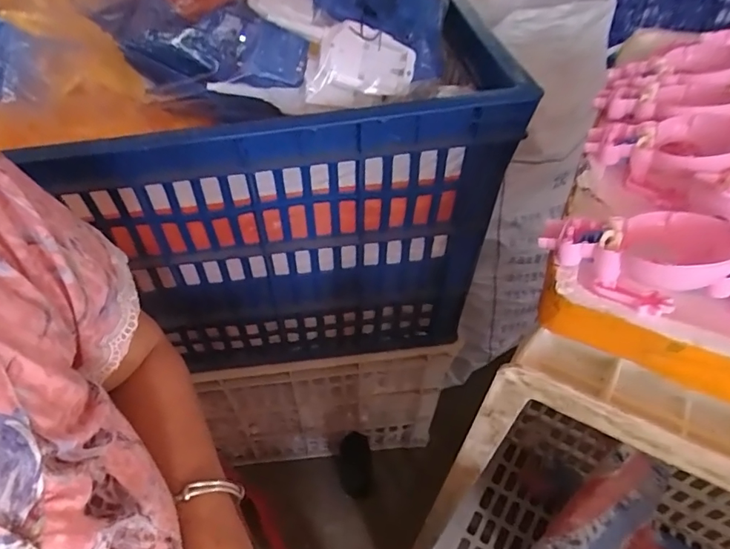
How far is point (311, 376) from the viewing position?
2.605 ft

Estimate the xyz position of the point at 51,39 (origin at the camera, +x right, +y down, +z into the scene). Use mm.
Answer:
(-365, -271, 543)

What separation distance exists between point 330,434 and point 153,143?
0.749 m

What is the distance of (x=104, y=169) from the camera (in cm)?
46.1

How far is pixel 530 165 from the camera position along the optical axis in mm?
927

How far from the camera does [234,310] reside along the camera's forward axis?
67.0 cm

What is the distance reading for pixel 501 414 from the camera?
318 mm

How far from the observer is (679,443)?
0.258 meters

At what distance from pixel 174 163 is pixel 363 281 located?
0.293m

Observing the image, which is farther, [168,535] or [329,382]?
[329,382]

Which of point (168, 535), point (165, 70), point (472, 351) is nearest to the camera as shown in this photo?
point (168, 535)

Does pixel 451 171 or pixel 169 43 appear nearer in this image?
pixel 169 43

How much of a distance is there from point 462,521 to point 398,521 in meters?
0.134

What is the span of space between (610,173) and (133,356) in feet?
1.221

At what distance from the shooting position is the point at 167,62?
19.08 inches

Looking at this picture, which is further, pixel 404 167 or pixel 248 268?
pixel 248 268

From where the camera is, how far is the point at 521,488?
102.3 cm

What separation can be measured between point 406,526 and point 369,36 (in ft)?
3.024

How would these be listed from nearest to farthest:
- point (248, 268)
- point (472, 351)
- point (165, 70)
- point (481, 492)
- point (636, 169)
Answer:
point (636, 169) → point (165, 70) → point (248, 268) → point (481, 492) → point (472, 351)

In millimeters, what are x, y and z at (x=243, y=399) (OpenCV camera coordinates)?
(-228, 234, 855)

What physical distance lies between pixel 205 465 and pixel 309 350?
459mm

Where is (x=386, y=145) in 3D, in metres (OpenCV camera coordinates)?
(0.019, -0.128, 0.497)

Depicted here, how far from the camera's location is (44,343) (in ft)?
0.613
